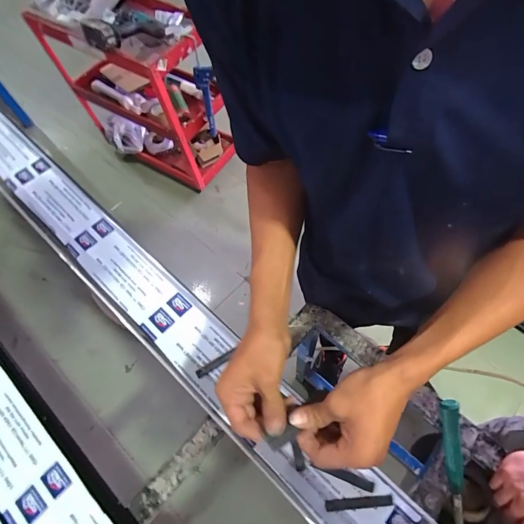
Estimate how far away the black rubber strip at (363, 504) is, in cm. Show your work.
Edges: (325, 506), (393, 500)
Physical size ≈ 9.8 cm
Size in pixels = √((393 - 325)² + (506 - 500)²) = 68 px
Focal length ≈ 340 px
Distance = focal length × physical size / size in pixels = 340 × 9.8 / 68 = 49.0 cm
